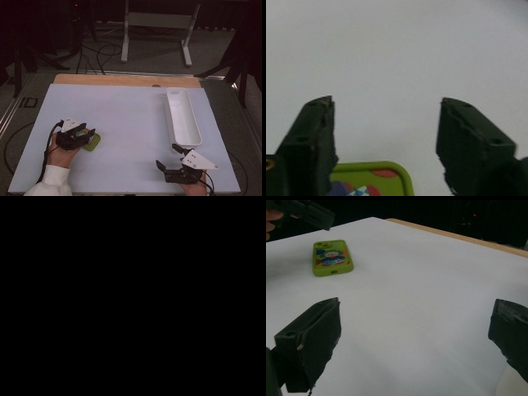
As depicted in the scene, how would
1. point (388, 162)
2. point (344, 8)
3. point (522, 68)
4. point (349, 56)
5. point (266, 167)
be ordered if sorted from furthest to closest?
1. point (344, 8)
2. point (522, 68)
3. point (349, 56)
4. point (388, 162)
5. point (266, 167)

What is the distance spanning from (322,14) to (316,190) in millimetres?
252

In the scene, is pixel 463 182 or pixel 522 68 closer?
pixel 463 182

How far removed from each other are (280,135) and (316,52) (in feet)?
0.310

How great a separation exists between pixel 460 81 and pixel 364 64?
88 millimetres

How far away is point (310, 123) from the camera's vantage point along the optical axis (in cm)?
8.4

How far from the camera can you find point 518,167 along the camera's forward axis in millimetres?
75

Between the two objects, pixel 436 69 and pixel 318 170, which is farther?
pixel 436 69

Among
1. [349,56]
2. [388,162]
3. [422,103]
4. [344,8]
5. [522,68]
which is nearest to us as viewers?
[388,162]

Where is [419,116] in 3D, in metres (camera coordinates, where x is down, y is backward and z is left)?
(0.015, -0.223, -0.017)

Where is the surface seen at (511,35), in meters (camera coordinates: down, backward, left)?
(-0.067, -0.318, -0.122)

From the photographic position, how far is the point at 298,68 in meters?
0.234

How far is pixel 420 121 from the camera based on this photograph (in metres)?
0.220

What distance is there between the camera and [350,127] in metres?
0.204

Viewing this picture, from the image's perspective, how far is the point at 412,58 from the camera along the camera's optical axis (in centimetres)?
26.8

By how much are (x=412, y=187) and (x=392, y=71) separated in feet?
0.376

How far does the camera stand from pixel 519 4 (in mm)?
366

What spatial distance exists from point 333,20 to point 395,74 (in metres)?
0.097

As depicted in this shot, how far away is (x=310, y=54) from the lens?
9.79 inches

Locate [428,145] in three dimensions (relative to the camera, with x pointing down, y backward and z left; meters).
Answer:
(0.035, -0.207, -0.022)

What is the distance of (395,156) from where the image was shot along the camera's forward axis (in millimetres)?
195

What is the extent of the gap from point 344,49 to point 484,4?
193mm

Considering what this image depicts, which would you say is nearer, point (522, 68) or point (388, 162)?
point (388, 162)
